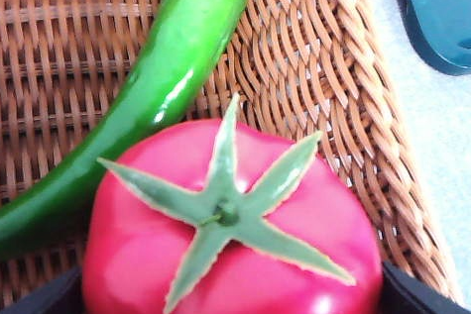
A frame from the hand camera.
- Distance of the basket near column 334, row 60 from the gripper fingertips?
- about 81 millimeters
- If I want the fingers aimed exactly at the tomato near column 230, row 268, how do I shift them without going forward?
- 1 millimeter to the left, 16 millimeters up
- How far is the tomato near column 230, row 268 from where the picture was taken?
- about 97 millimeters
